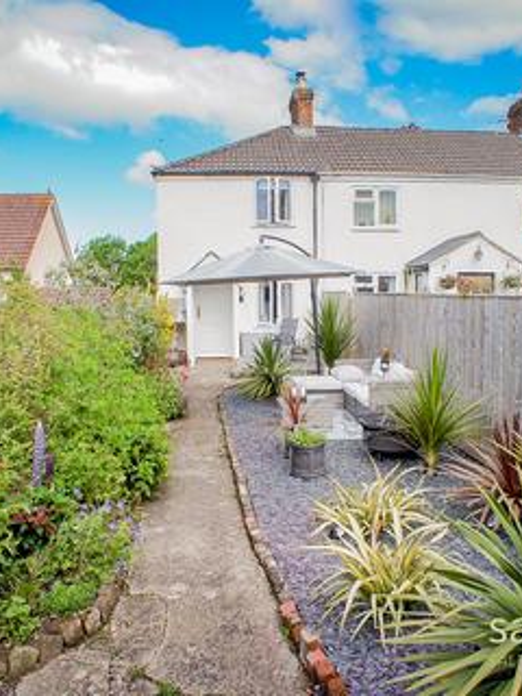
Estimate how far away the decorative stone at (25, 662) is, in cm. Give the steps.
Edge pixels: (21, 645), (21, 675)
Physical span ≈ 17.2 cm
Span in the image = 675 - 645 = 30 px
Focal length ≈ 520 px
Depth = focal length * physical span / span in the image = 520 * 17.2 / 30 = 298.1 cm
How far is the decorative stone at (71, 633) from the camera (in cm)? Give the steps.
Edge pixels: (72, 616), (72, 646)
Physical span ≈ 18.6 cm
Span in the image = 646 - 616 = 30 px
Depth = focal length * physical span / span in the image = 520 * 18.6 / 30 = 322.4 cm
